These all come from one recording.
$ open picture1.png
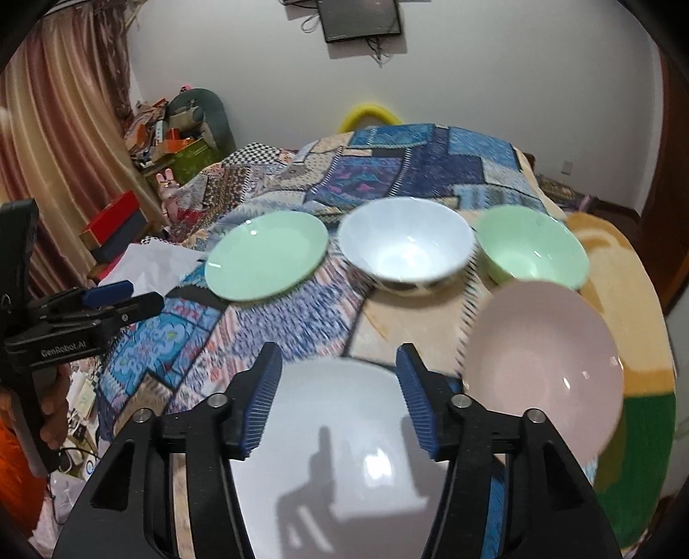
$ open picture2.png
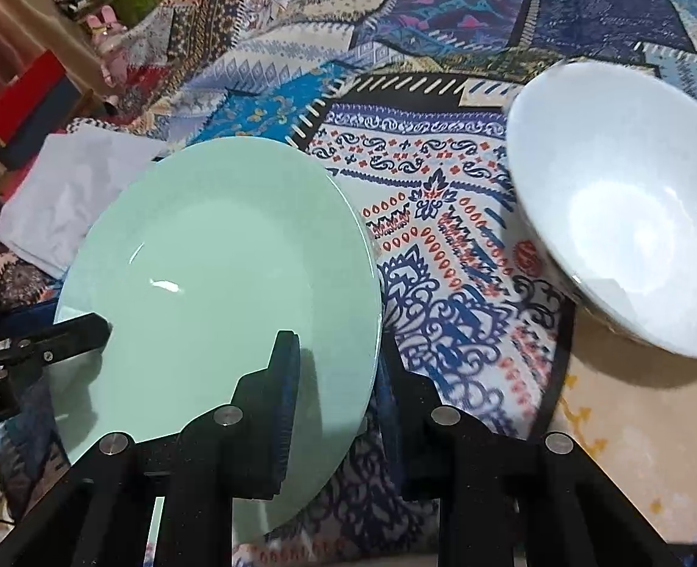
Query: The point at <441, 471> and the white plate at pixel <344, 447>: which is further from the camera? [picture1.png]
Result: the white plate at pixel <344, 447>
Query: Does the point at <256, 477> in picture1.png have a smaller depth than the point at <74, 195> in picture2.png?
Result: yes
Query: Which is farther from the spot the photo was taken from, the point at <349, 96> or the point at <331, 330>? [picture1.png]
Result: the point at <349, 96>
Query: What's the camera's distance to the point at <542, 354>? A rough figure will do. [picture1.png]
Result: 18 cm
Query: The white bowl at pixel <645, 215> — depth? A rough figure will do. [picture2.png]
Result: 14 cm
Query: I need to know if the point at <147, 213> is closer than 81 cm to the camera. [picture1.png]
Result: no
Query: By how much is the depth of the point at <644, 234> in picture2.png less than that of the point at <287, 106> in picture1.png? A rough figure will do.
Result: 117 cm
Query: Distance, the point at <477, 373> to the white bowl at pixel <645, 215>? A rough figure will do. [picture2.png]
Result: 12 cm
